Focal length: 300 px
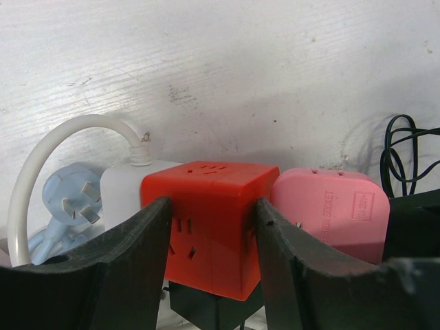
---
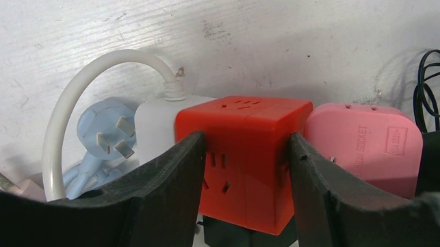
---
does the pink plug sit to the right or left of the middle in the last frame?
Right
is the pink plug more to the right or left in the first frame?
Right
